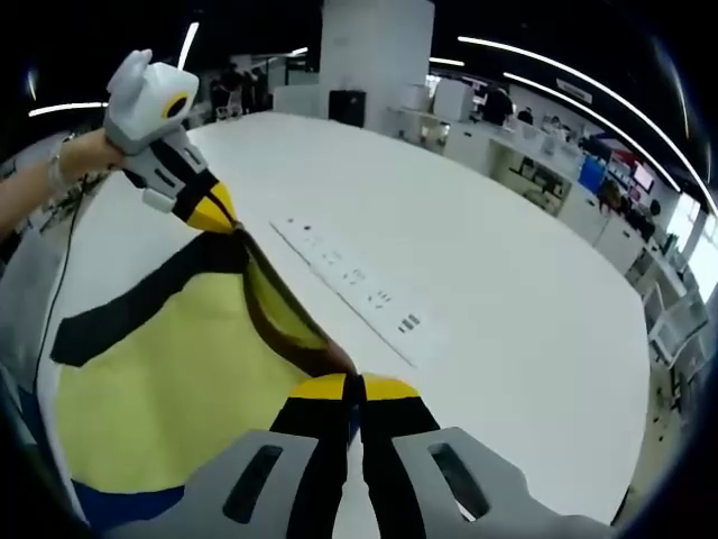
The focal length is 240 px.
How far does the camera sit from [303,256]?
298 mm

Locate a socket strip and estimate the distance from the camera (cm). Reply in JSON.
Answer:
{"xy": [353, 275], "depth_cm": 27.9}

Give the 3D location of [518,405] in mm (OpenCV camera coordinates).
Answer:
(161, 133, 164)

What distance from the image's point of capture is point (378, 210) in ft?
1.283

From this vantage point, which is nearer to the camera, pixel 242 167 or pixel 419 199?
pixel 419 199

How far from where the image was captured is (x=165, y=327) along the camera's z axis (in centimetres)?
19.2

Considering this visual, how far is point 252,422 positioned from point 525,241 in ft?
1.621

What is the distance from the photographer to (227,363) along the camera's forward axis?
0.187m

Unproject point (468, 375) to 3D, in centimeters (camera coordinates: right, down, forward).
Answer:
(10.8, 10.1, 19.3)

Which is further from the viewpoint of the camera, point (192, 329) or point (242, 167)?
point (242, 167)

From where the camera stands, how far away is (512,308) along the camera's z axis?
0.829ft

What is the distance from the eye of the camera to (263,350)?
0.659 feet

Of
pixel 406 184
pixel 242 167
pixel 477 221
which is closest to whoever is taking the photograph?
pixel 477 221

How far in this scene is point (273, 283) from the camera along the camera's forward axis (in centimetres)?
17.8

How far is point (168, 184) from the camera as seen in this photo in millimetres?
152

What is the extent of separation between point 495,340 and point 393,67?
2982mm

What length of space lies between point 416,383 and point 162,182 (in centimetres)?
28.4

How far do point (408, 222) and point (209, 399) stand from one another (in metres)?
0.356
